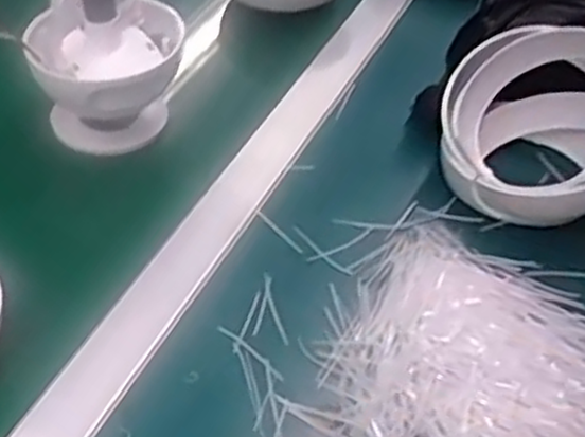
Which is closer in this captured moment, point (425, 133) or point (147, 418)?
point (147, 418)

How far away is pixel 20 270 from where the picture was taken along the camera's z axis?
967mm

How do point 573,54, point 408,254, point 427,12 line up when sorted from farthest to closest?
point 427,12 > point 573,54 > point 408,254

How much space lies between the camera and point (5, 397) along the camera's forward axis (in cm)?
96.0

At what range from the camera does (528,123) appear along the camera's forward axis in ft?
2.16

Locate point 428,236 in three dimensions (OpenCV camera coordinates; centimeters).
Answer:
(8.9, 1.3, 57.2)

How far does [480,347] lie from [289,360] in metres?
0.11

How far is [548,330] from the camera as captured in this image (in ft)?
1.70

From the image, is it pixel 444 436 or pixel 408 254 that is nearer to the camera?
pixel 444 436

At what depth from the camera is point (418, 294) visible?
0.52 m

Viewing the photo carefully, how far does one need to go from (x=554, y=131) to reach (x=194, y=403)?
35.9 centimetres

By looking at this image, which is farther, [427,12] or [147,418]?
[427,12]

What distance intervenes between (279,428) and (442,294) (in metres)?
0.14

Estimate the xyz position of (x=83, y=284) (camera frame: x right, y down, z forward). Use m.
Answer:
(-0.258, 0.080, 0.991)

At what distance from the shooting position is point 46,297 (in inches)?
39.06

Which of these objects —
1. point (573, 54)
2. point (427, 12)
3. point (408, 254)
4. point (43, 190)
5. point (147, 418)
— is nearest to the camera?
point (147, 418)

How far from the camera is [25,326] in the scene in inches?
39.36

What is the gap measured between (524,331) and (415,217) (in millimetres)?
116

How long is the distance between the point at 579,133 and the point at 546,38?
8.2cm

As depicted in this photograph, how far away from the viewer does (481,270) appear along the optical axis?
0.55 meters

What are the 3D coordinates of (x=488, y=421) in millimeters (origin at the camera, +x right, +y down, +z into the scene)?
(104, 110, 457)

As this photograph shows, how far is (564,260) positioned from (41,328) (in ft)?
2.18

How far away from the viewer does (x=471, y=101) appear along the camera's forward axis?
651 mm
